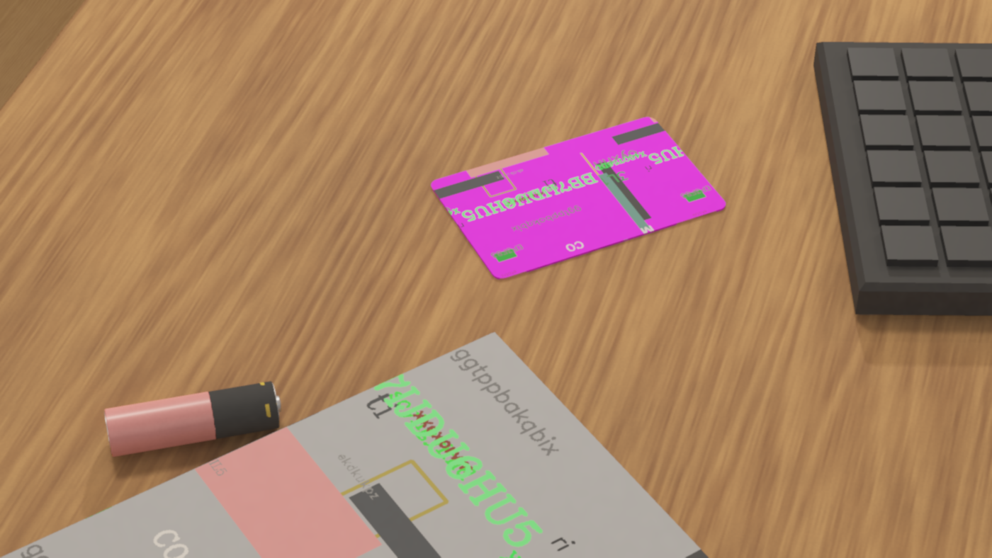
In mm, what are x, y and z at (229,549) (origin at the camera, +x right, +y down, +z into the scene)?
(-71, 72, 575)

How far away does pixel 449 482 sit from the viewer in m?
0.593

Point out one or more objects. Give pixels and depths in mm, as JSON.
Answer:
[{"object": "battery", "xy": [193, 418], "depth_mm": 633}]

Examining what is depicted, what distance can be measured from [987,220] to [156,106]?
0.945ft

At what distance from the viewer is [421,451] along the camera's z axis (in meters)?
0.601

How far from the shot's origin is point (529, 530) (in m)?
0.581

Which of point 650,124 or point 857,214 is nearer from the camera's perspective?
point 857,214

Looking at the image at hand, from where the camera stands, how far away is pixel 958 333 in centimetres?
68.0

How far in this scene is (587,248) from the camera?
706 mm

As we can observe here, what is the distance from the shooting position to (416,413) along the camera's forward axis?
0.612 m

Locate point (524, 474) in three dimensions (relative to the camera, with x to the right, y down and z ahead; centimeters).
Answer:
(0.8, 5.4, 59.6)

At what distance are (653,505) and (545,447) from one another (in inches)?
1.41

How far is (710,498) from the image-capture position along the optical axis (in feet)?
2.060

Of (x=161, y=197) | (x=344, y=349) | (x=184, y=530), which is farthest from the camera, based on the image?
(x=161, y=197)

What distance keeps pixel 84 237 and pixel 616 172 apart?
7.06 inches

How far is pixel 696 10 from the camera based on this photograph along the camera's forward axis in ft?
2.644

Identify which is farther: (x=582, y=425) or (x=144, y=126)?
(x=144, y=126)

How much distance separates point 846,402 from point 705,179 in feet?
0.360
